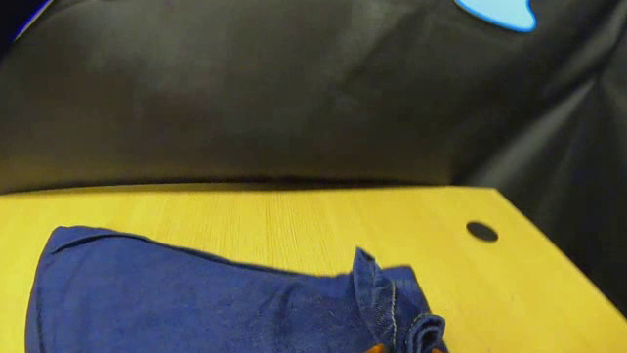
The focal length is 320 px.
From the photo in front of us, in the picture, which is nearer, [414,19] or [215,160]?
[414,19]

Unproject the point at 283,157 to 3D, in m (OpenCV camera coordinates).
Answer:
(-0.038, -0.026, 0.387)

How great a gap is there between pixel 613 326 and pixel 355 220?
0.389 m

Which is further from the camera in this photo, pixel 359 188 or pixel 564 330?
pixel 359 188

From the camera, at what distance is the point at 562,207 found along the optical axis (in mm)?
375

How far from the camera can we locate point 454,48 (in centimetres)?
31.9

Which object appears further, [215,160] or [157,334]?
[215,160]

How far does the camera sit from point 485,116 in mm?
375

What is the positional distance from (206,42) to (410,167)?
320mm

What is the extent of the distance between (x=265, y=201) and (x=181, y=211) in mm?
109

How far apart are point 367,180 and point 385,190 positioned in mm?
30

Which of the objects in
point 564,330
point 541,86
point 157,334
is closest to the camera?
point 157,334

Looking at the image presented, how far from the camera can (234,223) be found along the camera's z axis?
0.355m

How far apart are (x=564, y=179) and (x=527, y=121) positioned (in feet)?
0.401

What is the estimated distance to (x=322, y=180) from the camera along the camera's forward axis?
420 millimetres

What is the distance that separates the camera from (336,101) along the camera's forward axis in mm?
354

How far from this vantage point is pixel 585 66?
308mm

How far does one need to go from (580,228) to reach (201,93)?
55.6 centimetres

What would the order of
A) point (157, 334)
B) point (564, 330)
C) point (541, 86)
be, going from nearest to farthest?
point (157, 334) < point (564, 330) < point (541, 86)

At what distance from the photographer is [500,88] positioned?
34.9cm

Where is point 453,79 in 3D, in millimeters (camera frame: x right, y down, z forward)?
(160, -142, 341)

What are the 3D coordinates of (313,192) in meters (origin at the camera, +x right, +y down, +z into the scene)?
(-0.001, 0.023, 0.412)

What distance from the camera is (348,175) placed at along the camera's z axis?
41.5 cm
